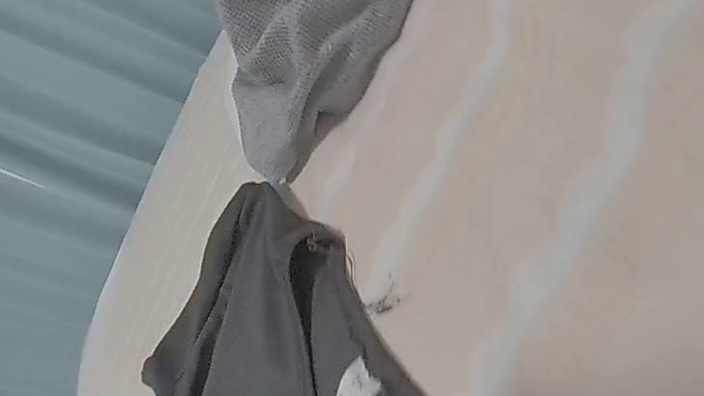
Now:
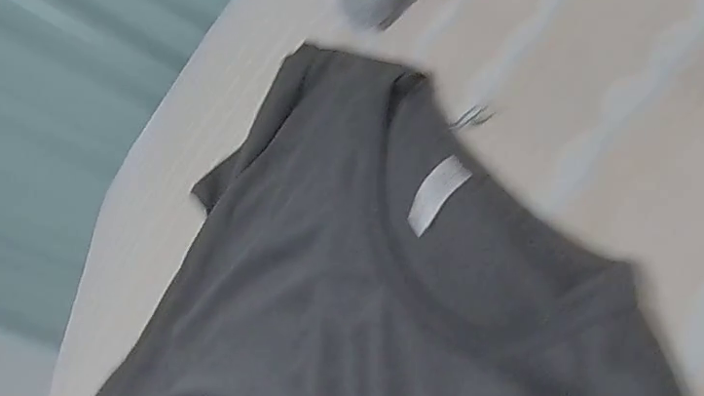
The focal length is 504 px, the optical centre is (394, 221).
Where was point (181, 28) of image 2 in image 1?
[131, 164]
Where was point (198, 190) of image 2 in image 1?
[148, 369]
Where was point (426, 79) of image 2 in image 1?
[336, 245]
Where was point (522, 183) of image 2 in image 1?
[441, 391]
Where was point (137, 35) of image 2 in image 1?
[91, 176]
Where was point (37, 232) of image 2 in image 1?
[26, 384]
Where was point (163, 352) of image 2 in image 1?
out of view
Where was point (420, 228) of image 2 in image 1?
out of view
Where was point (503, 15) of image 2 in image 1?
[402, 163]
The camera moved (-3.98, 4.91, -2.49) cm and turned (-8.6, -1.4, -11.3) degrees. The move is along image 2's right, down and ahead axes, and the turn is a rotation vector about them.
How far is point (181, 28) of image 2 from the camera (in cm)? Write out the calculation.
Same point in image 1: (131, 164)
Lens distortion: too large to triangulate
Depth by eye ≈ 144.4 cm
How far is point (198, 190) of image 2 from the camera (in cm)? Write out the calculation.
Same point in image 1: (148, 369)
Lens distortion: too large to triangulate
Depth by eye ≈ 42.9 cm
